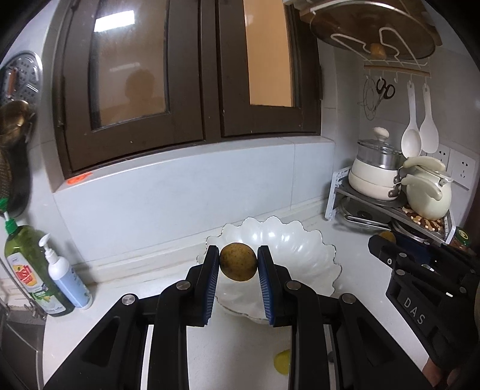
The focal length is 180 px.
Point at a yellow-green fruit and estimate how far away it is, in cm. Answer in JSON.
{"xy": [237, 257], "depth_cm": 11.7}
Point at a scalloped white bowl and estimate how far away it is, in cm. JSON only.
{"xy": [299, 249], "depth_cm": 41.8}
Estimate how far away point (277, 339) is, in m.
0.25
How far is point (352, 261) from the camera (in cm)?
39.1
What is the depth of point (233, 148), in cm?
39.7
